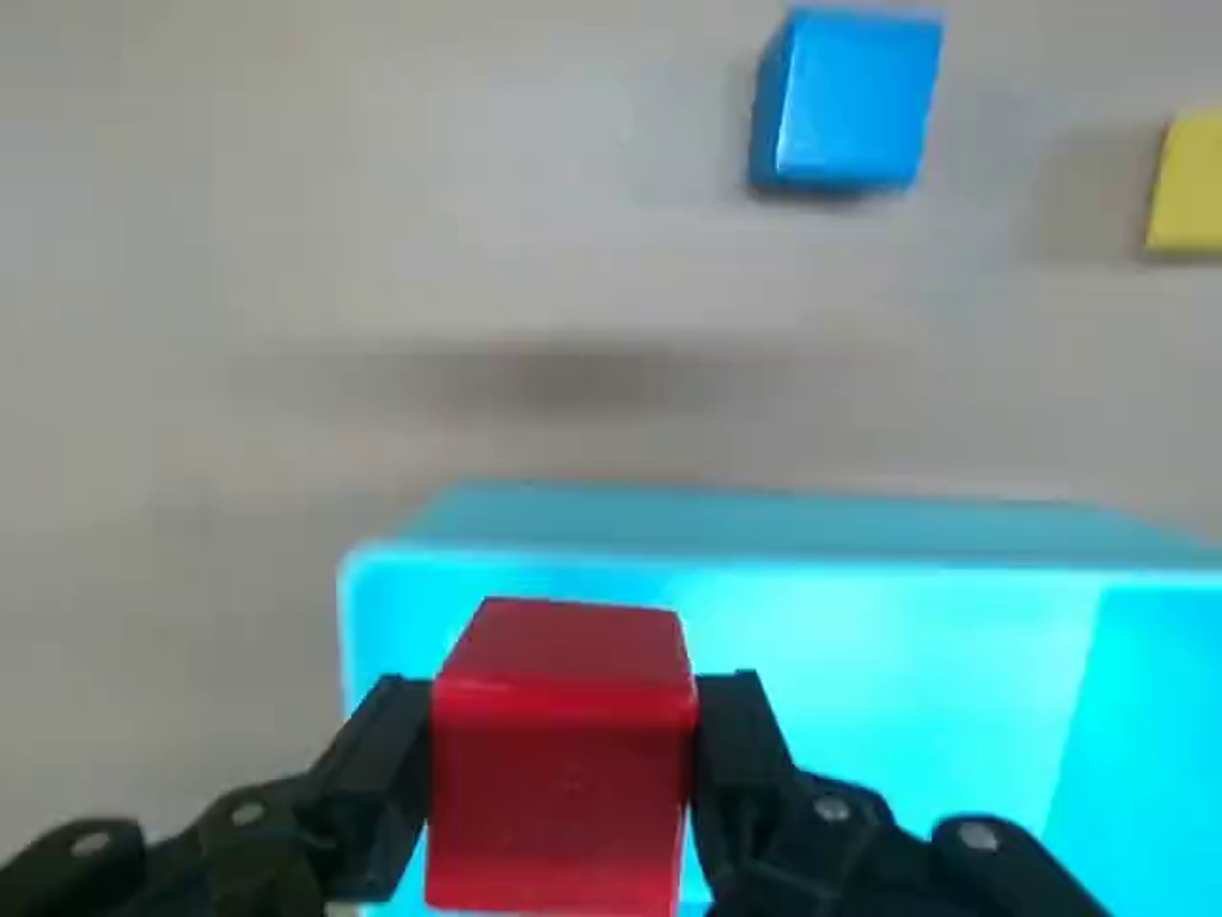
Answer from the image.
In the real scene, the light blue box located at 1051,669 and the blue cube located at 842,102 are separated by 0.274 m, point to point.
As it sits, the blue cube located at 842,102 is 0.050 m tall.
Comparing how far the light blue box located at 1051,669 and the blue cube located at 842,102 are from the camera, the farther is the light blue box.
